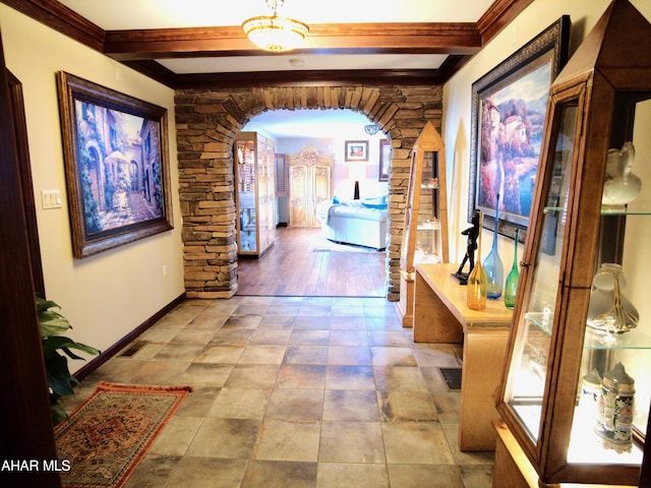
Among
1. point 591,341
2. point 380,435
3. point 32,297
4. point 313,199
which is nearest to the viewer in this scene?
point 32,297

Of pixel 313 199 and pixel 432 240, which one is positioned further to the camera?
pixel 313 199

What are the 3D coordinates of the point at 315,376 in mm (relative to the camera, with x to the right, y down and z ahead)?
(-65, 898, 2715)

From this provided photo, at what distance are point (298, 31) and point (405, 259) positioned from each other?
2.29m

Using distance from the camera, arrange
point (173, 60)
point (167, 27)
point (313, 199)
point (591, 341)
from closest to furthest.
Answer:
1. point (591, 341)
2. point (167, 27)
3. point (173, 60)
4. point (313, 199)

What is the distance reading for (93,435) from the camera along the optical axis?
2088 millimetres

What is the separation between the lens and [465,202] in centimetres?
329

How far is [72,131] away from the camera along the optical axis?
8.43 feet

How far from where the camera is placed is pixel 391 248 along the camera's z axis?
432cm

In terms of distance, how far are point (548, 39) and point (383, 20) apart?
3.89 ft

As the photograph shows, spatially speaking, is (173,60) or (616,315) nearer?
(616,315)

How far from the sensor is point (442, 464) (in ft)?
6.19

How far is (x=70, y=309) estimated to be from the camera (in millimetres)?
2596

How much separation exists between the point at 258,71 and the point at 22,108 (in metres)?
2.25

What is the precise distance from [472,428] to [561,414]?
973 millimetres

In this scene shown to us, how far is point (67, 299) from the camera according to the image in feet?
8.42

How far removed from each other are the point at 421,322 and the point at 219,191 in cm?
250

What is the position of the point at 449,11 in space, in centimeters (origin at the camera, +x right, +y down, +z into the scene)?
(78, -147, 254)

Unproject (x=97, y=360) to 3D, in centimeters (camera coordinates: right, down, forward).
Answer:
(-161, 82, 283)

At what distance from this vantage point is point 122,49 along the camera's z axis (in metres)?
2.89

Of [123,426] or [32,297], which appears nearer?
[32,297]

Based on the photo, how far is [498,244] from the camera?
259 cm

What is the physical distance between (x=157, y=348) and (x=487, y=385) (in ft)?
8.05
